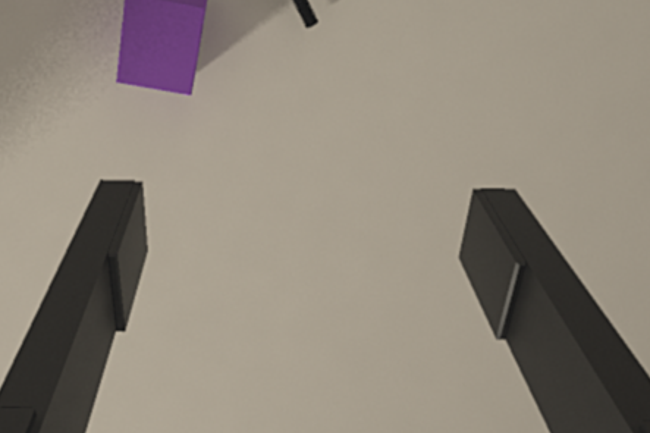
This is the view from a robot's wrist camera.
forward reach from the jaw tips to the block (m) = 0.08
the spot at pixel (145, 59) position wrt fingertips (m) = left: 0.04, up: 0.01 and forward: 0.08
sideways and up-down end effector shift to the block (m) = left: 0.04 and up: 0.02
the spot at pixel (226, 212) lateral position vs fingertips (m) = left: 0.02
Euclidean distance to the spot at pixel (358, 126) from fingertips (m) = 0.11
